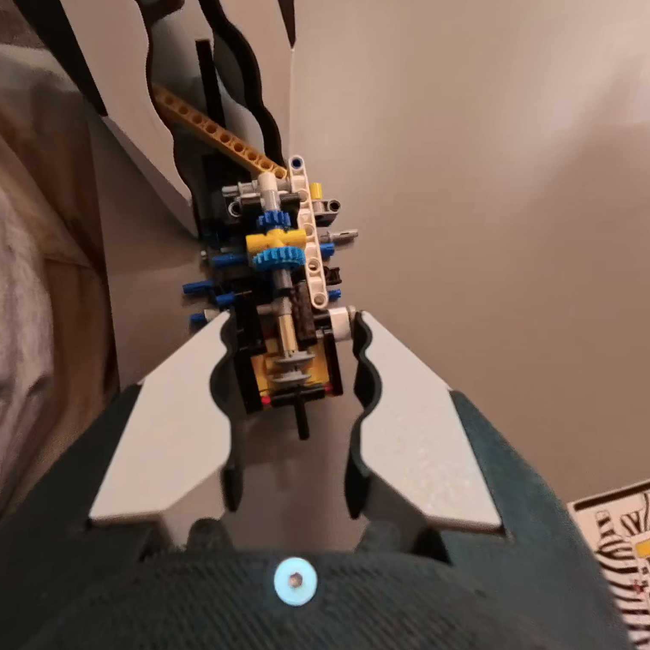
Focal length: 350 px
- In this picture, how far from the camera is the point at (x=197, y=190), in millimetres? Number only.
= 191
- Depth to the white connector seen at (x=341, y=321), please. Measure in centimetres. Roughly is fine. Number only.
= 16
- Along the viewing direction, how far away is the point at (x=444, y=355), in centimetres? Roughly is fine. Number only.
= 21
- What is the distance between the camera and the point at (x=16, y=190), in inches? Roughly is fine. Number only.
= 8
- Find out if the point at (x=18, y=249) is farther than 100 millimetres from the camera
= Yes
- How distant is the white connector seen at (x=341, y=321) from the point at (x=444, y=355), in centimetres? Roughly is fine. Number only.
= 8
